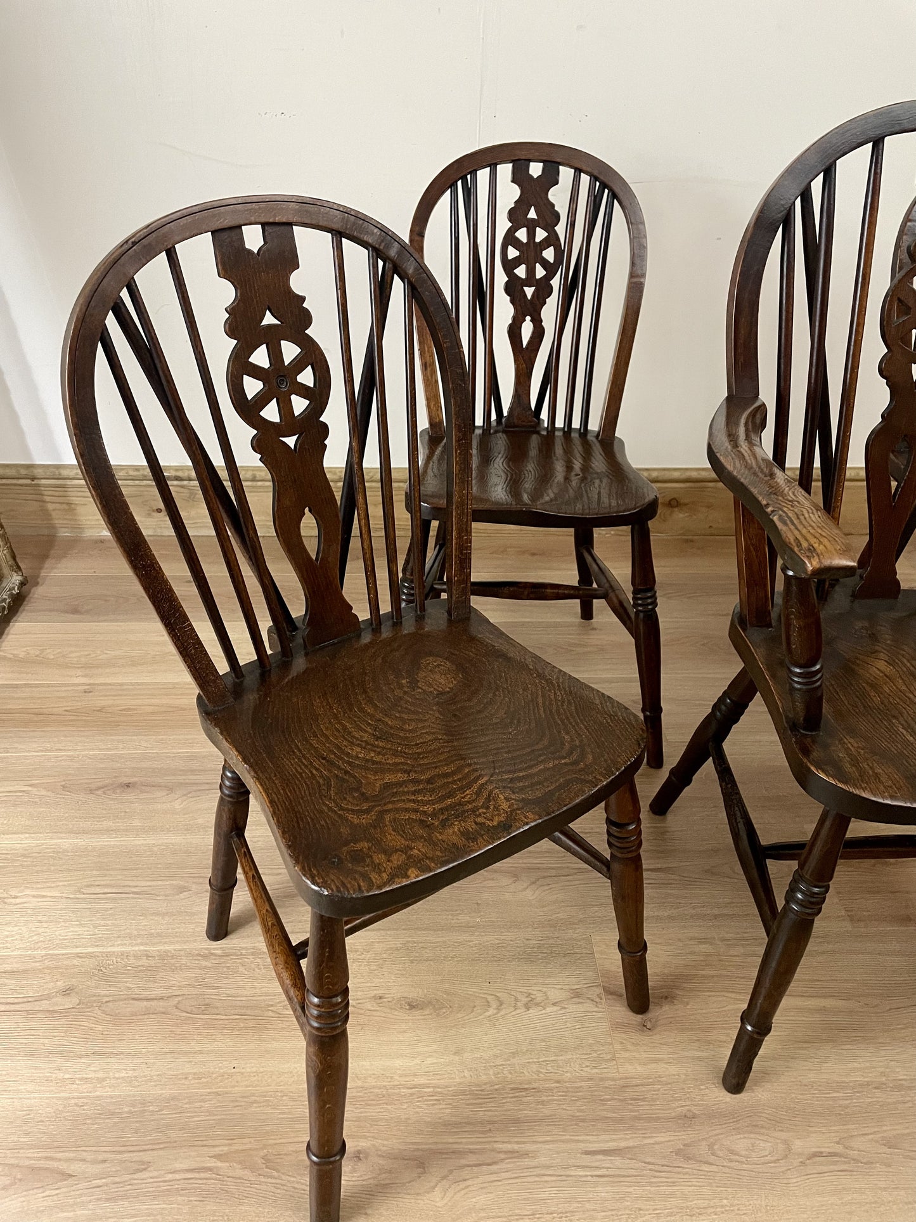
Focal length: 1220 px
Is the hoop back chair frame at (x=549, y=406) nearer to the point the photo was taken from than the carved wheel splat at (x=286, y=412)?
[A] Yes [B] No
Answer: [B]
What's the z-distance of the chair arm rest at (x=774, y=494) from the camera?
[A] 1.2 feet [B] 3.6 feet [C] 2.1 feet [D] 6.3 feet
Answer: [B]
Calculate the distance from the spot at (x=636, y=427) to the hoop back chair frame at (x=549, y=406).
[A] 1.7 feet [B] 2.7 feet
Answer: [A]
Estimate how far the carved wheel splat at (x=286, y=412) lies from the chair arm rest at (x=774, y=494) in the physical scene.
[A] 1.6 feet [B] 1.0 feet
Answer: [A]
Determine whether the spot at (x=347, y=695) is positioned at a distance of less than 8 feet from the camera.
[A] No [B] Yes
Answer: [B]
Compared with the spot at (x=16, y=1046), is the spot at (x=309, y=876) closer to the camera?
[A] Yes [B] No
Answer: [A]
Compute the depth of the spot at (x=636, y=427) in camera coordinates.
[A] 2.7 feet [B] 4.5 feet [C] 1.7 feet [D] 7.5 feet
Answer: [D]
